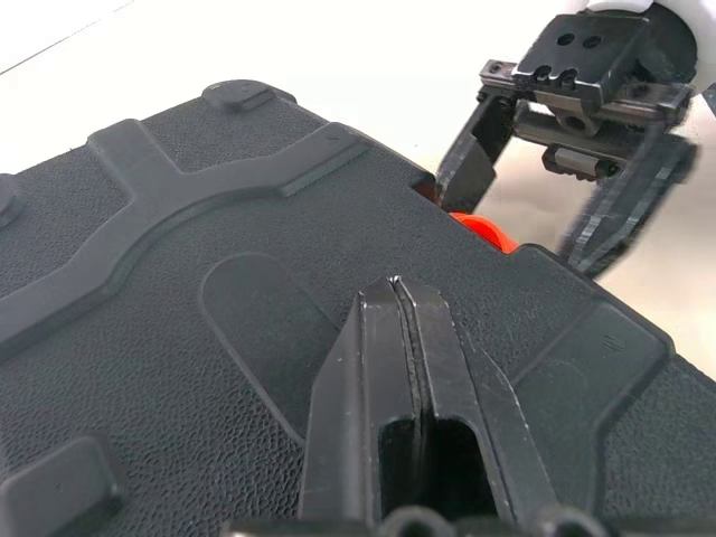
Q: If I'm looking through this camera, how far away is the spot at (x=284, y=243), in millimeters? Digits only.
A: 114
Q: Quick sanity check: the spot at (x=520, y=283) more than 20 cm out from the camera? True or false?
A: False.
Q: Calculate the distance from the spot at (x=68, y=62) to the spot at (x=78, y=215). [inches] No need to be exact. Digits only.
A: 11
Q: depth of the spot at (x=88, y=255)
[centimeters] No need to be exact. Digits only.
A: 11
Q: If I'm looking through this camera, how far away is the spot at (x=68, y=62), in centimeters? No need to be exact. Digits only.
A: 32
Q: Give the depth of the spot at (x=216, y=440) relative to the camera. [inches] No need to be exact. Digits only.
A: 3
